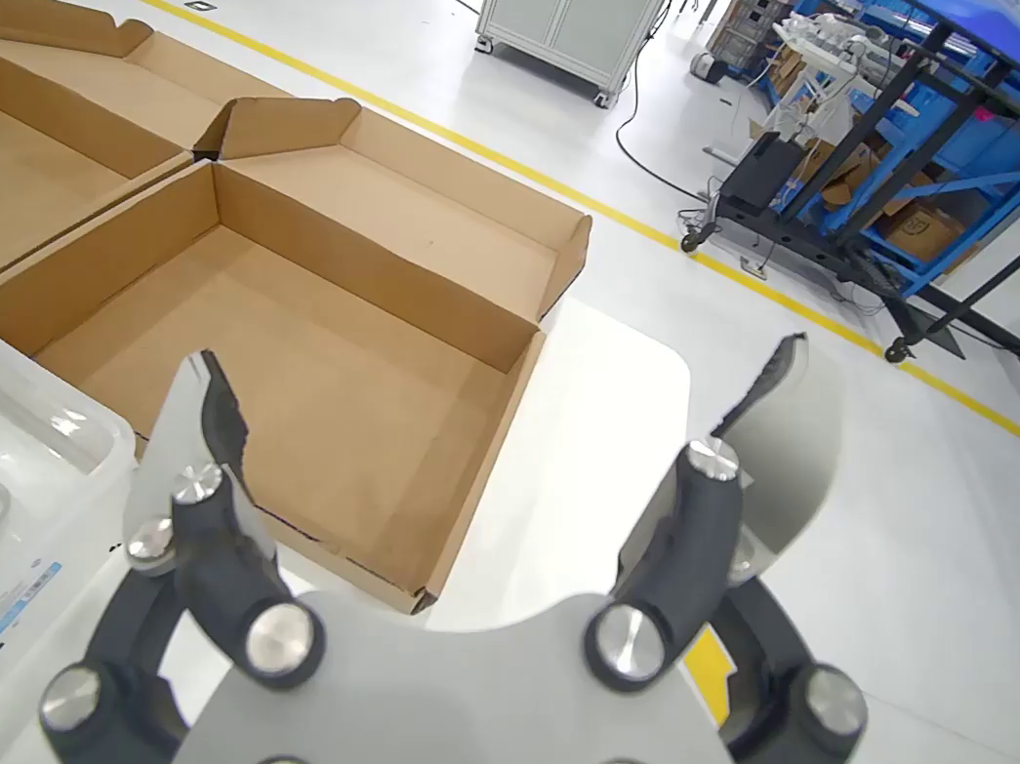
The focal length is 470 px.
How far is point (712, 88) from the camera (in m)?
3.440
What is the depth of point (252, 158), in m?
0.429
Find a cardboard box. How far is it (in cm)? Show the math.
Position in the image: (918, 230)
Edges: (905, 252), (934, 208)
Size in pixels = sqrt((934 - 905)^2 + (252 - 208)^2) = 53 px
Physical size ≈ 21.1 cm
Distance = focal length * physical size / size in pixels = 470 * 21.1 / 53 = 187.1 cm
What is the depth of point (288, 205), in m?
0.398
